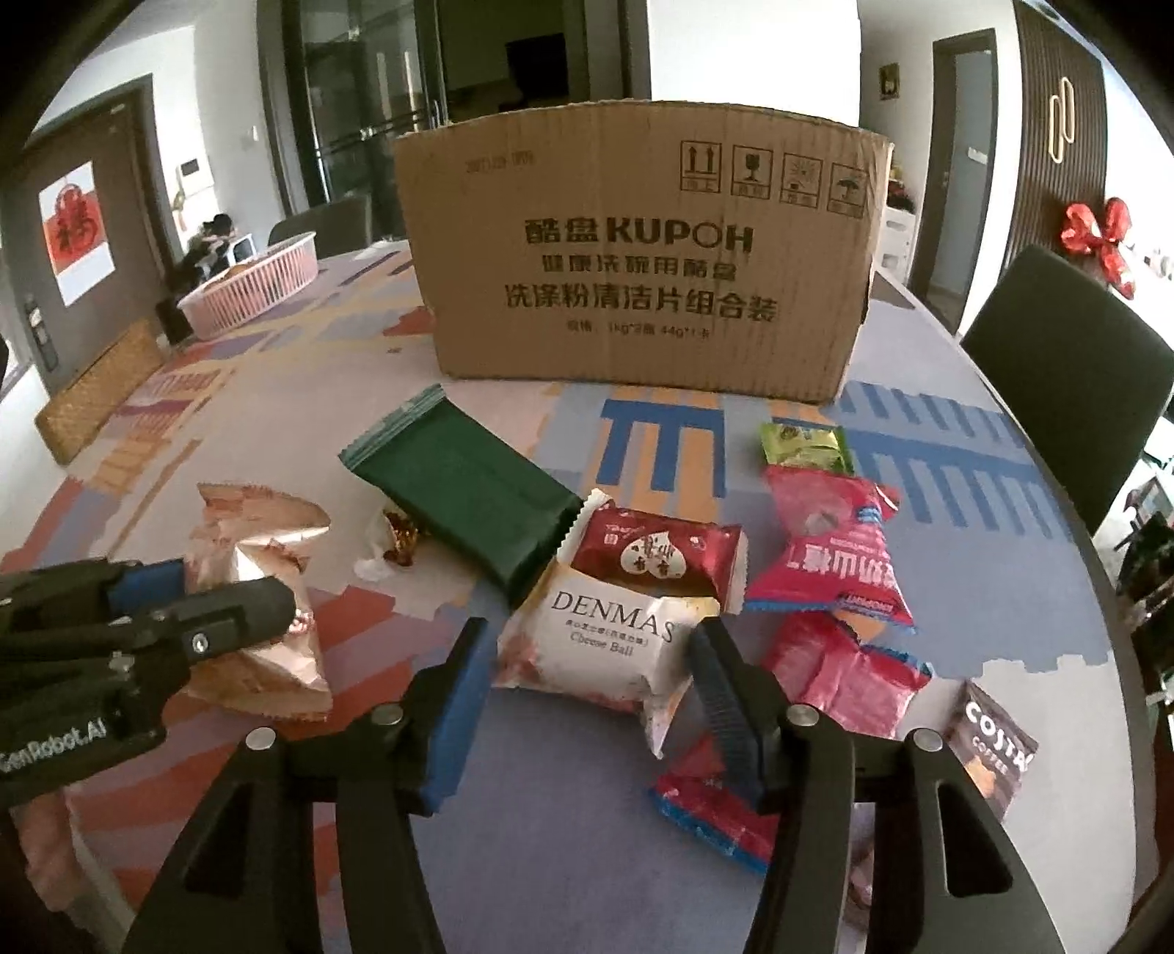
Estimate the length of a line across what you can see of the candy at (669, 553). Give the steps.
Actual span ≈ 6.0 cm
Edge pixels: (571, 527), (745, 573)
Span in the image = √((745 − 571)² + (573 − 527)²) = 180 px
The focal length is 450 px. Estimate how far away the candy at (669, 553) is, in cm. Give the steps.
Depth = focal length × actual span / span in the image = 450 × 6.0 / 180 = 15.0 cm
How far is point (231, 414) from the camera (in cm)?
27.0
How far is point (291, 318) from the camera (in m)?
0.412
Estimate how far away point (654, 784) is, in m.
0.106
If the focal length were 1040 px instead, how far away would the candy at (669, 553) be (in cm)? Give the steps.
Depth = focal length × actual span / span in the image = 1040 × 6.0 / 180 = 34.7 cm
